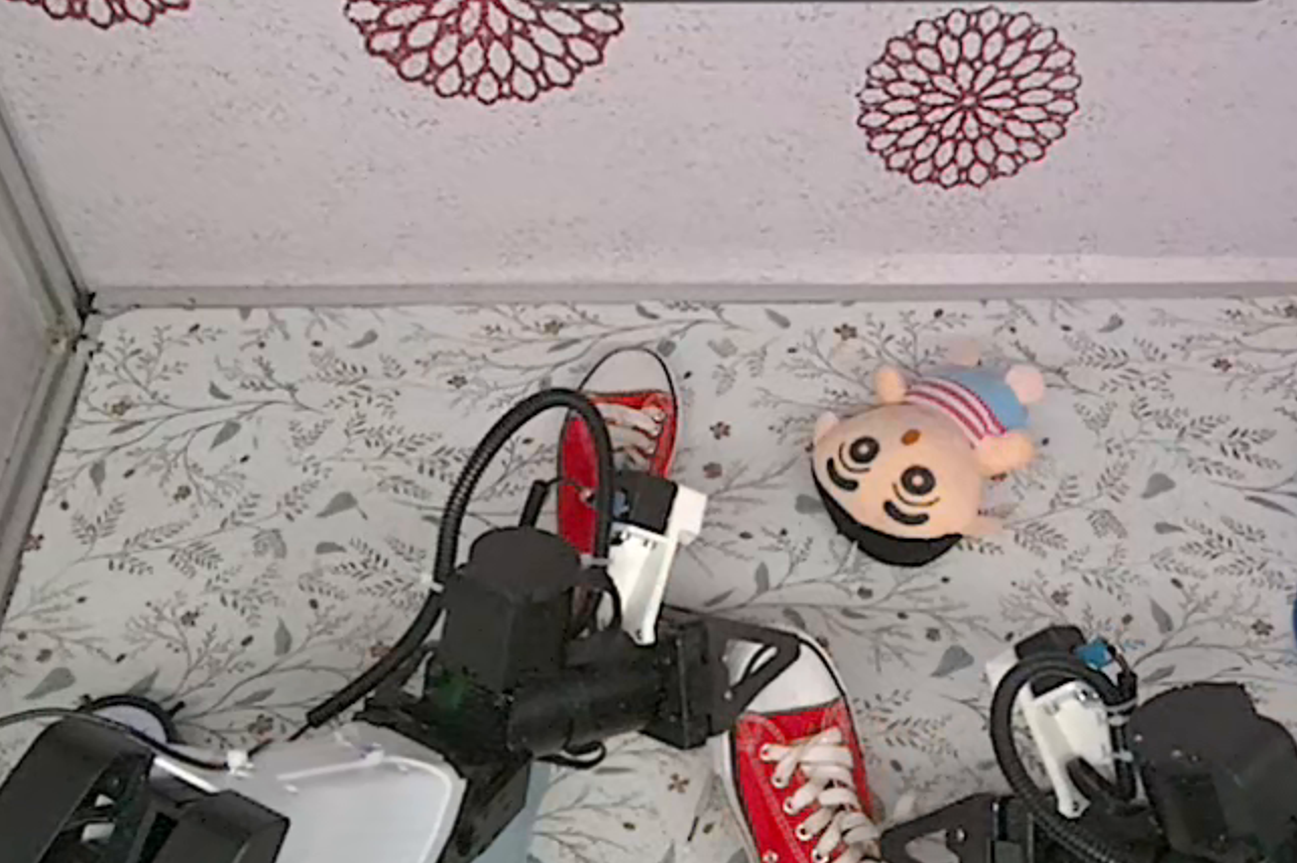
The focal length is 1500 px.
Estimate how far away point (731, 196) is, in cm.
122.1
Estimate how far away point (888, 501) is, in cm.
101.8
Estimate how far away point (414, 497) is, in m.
1.11
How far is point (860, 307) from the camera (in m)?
1.24
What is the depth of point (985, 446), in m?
1.06
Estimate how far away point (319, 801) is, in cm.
57.4
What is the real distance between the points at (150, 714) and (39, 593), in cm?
17.0
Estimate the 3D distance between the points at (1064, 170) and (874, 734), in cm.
49.8
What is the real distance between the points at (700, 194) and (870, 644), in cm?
40.2
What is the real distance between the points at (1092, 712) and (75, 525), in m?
0.74
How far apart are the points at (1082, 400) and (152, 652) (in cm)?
71.0
